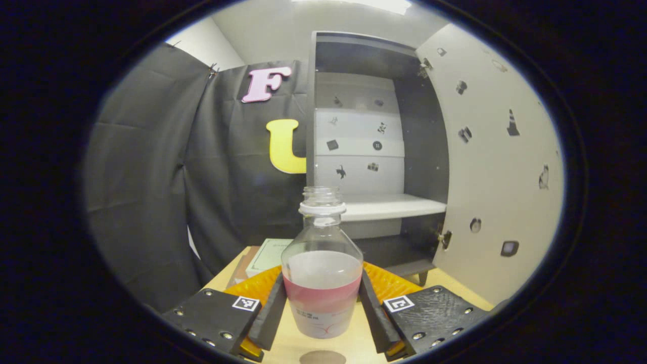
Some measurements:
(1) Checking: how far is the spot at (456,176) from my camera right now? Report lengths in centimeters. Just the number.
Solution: 30.6
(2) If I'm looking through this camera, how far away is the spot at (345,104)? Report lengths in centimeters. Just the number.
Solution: 60.2
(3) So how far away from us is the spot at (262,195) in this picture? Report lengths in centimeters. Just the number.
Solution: 76.1
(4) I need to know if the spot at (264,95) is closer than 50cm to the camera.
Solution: No
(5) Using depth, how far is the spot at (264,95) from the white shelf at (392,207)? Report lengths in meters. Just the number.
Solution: 0.937
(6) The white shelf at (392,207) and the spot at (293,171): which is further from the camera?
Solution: spot at (293,171)
